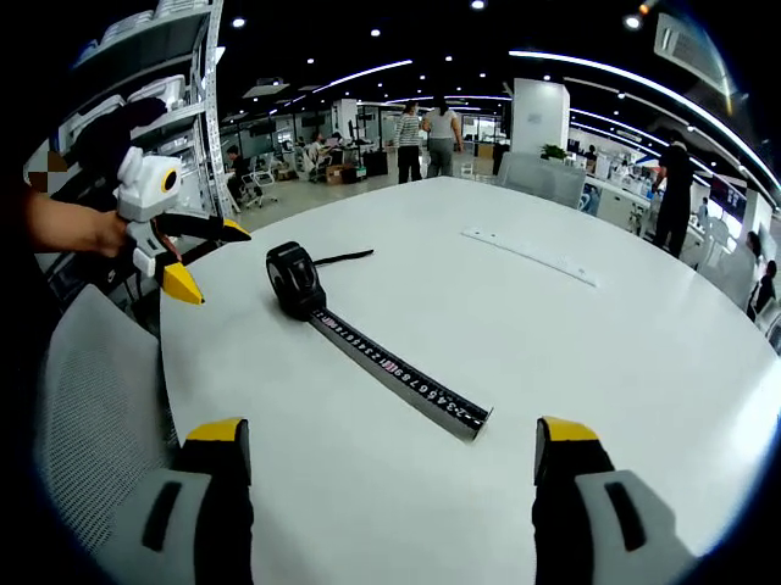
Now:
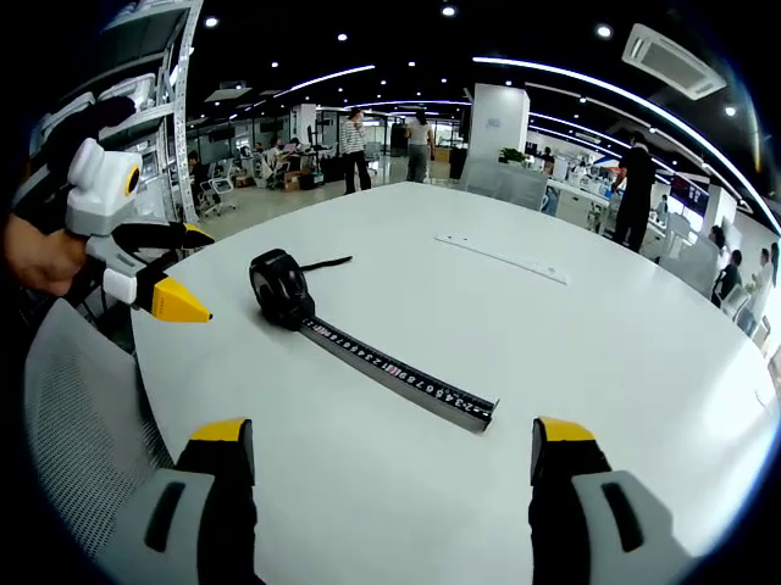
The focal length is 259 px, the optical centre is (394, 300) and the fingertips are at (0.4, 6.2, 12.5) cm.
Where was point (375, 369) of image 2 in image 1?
[373, 364]
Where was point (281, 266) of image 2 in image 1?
[292, 258]
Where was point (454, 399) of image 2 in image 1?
[447, 402]
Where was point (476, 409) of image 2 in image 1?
[467, 416]
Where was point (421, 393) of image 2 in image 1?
[414, 392]
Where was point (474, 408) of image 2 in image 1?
[465, 415]
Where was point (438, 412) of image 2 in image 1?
[429, 414]
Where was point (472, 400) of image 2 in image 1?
[466, 405]
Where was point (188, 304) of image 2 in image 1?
[185, 286]
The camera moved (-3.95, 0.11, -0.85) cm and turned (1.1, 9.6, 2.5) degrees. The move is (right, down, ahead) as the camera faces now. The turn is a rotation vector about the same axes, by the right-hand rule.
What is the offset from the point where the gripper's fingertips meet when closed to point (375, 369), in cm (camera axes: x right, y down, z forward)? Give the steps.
Match in image 1: (373, 364)
Lens distortion: small
With the camera's turn undone = (373, 364) rotated by (-1.1, -9.6, -2.5) degrees = (331, 373)
Parallax in x = 331 − 375 = -44 px
Pixels from centre = 331 − 394 = -63 px
Depth = (focal length × move right − pixels from centre × move ahead) ÷ parallax = (259 × (-3.95) − (-63) × (-0.85)) ÷ (-44) = (-1023.05 − 53.55) ÷ (-44) = -1076.6 ÷ (-44) = 24.5 cm
Right of the camera ≈ -1.8 cm
Down from the camera ≈ 6.8 cm
Offset = (right, down, depth) − fingertips = (-1.8, 6.8, 24.5) − (0.4, 6.2, 12.5) = (-2.2, 0.6, 12.0) cm
Between the fingers? no
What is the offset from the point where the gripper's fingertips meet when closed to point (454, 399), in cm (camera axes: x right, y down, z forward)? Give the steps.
Match in image 1: (447, 402)
Lens distortion: small
With the camera's turn undone = (447, 402) rotated by (-1.1, -9.6, -2.5) degrees = (408, 404)
Parallax in x = 408 − 454 = -46 px
Pixels from centre = 408 − 394 = 14 px
Depth = (focal length × move right − pixels from centre × move ahead) ÷ parallax = (259 × (-3.95) − 14 × (-0.85)) ÷ (-46) = (-1023.05 − (-11.9)) ÷ (-46) = -1011.15 ÷ (-46) = 22.0 cm
Right of the camera ≈ 5.5 cm
Down from the camera ≈ 9.0 cm
Offset = (right, down, depth) − fingertips = (5.5, 9.0, 22.0) − (0.4, 6.2, 12.5) = (5.1, 2.8, 9.5) cm
Between the fingers? no
